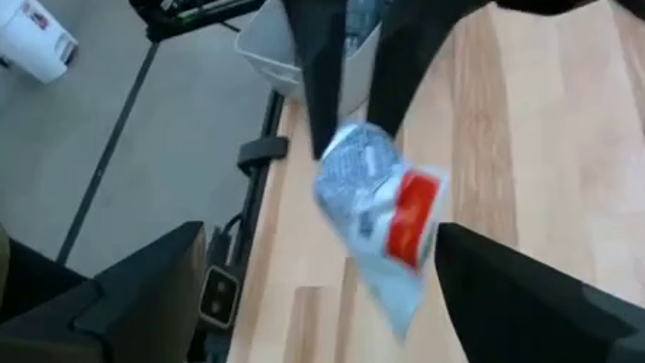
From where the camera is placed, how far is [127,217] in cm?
191.7

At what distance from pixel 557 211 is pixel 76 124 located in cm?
266.8

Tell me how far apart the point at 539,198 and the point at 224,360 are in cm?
28.8

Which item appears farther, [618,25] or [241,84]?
[241,84]

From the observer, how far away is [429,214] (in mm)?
97

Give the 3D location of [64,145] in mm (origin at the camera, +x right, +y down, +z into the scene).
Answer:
(-1407, -192, 2440)

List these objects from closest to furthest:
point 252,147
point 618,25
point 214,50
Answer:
point 618,25, point 252,147, point 214,50

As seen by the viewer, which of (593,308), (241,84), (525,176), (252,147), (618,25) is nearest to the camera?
(593,308)

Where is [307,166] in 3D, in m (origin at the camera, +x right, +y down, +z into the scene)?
(-0.017, -0.016, 0.481)

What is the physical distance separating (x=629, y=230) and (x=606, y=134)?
0.080m

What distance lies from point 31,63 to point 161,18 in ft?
8.862

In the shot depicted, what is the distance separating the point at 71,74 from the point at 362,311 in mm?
3070

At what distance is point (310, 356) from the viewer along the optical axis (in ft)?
1.249

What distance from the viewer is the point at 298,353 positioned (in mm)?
386

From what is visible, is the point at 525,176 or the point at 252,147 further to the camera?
the point at 252,147

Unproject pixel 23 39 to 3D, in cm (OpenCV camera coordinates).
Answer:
(-184.1, -87.2, 270.0)

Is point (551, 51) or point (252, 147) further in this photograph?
point (252, 147)

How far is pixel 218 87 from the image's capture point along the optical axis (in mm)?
2123

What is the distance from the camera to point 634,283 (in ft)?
1.054

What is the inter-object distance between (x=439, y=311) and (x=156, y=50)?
2.560m

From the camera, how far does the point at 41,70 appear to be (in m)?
2.877

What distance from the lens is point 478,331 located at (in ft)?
0.301

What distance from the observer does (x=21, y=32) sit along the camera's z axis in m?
2.668
